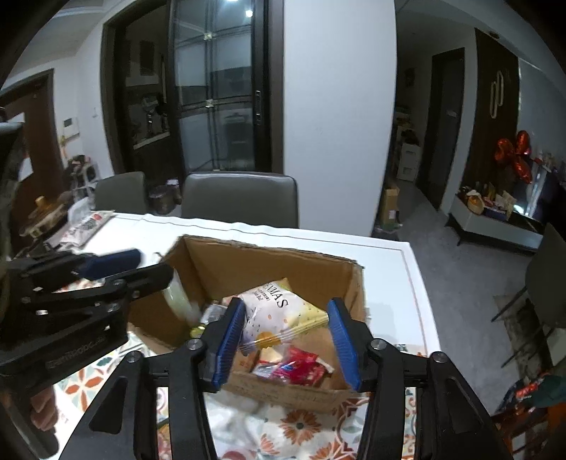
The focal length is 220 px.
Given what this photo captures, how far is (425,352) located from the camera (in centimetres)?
27.4

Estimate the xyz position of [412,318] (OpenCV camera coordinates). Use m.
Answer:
(0.230, 0.136, 0.334)

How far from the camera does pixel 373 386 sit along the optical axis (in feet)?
0.20

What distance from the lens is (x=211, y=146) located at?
133.5 centimetres

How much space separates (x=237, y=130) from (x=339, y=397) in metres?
1.43

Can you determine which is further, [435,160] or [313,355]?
[435,160]

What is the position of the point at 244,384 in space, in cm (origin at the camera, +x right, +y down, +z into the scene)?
(-3.7, 12.4, 16.2)

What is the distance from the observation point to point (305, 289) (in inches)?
10.98

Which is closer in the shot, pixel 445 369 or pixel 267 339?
pixel 445 369

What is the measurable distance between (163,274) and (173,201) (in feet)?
7.82

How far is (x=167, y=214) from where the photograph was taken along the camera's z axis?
6.747 ft

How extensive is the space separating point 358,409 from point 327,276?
19.4cm

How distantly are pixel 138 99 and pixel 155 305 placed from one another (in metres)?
2.99

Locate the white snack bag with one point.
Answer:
(283, 311)

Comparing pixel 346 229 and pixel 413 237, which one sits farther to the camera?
pixel 413 237

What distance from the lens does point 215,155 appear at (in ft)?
4.51

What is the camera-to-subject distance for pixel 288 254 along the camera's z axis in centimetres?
24.9

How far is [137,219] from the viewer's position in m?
0.62
